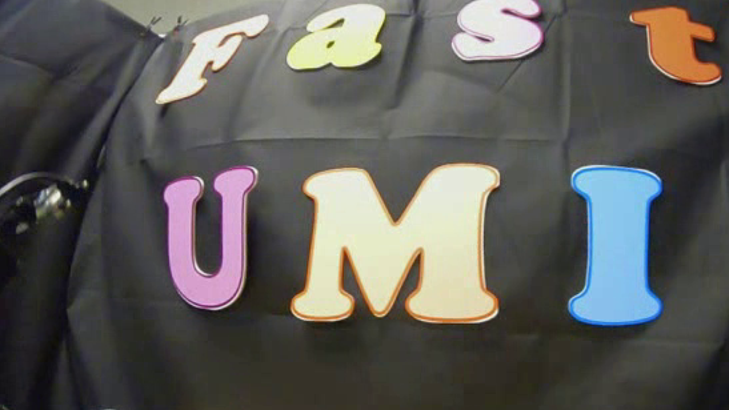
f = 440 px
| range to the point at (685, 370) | 54cm |
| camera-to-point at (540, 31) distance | 89cm |
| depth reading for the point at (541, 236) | 71cm |
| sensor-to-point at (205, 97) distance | 114cm |
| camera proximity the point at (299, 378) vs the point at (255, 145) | the point at (299, 378) |
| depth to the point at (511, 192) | 76cm |
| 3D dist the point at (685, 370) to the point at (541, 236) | 39cm |
